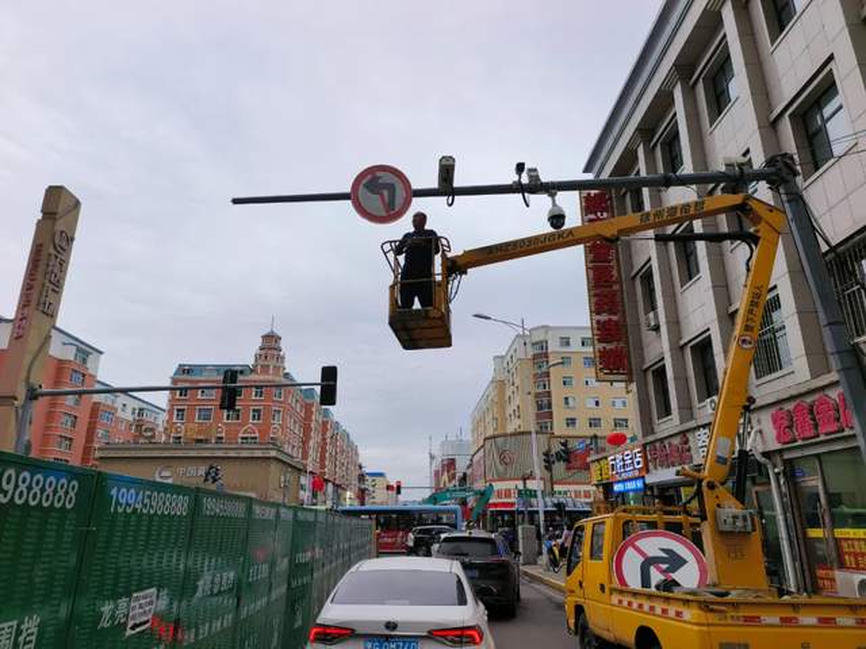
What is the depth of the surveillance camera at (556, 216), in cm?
776.2
